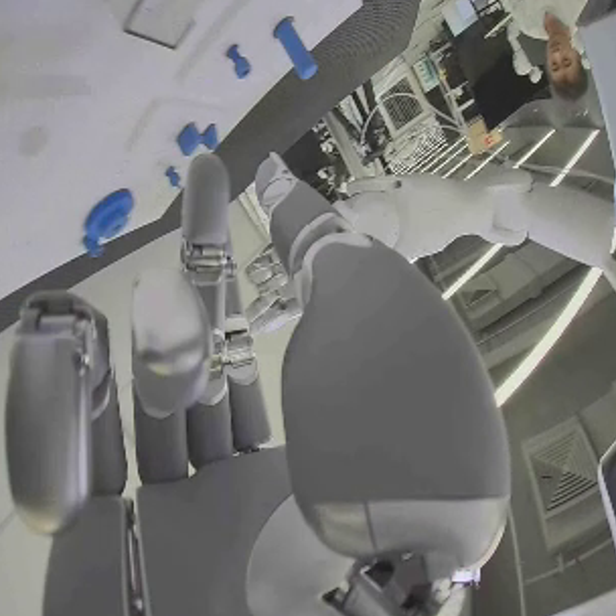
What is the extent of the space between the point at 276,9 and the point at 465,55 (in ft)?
9.487

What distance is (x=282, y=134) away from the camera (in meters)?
0.520

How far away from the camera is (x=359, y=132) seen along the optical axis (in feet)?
2.314

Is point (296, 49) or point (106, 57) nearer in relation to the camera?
point (106, 57)

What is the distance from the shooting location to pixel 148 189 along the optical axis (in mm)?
281

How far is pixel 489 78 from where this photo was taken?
205.6 centimetres

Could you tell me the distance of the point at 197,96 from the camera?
19.2cm

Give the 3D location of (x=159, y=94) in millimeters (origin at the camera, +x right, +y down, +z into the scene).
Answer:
(-107, -127, 157)

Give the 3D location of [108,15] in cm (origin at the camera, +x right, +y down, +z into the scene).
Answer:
(-9.2, -11.2, 7.6)

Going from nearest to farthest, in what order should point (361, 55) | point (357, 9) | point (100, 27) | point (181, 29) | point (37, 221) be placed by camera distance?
point (100, 27) < point (181, 29) < point (37, 221) < point (357, 9) < point (361, 55)

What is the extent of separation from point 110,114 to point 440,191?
43.5 centimetres

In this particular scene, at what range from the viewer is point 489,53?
1.885 meters

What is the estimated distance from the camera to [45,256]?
197 mm

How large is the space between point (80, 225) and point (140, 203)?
0.310 feet

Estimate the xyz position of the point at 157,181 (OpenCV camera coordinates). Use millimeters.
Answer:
(-179, -121, 279)

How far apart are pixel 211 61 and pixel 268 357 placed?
105.4cm

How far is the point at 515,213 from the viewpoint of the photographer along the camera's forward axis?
40.8 centimetres

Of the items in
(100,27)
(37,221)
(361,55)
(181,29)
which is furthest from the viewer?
(361,55)

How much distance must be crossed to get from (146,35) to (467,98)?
3427mm

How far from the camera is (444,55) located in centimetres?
222.7

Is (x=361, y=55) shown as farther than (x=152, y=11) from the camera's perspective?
Yes

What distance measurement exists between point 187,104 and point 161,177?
0.372ft
